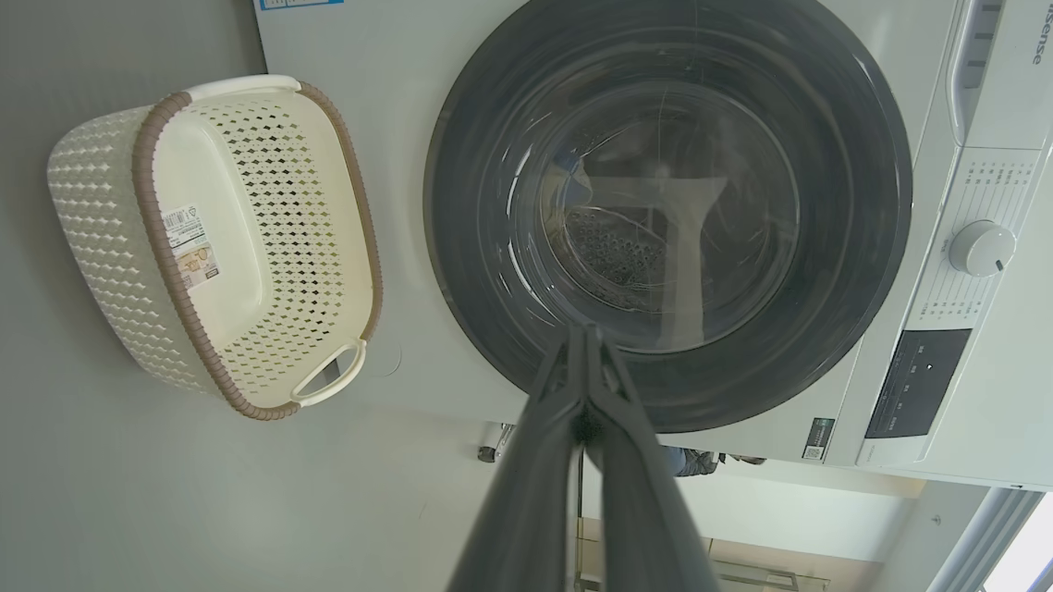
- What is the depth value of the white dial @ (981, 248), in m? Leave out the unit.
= 0.391
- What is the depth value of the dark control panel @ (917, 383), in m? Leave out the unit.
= 0.464
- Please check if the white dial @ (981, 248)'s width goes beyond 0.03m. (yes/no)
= yes
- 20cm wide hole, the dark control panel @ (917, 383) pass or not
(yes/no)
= yes
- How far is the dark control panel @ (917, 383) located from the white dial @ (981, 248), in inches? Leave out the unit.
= 6.2
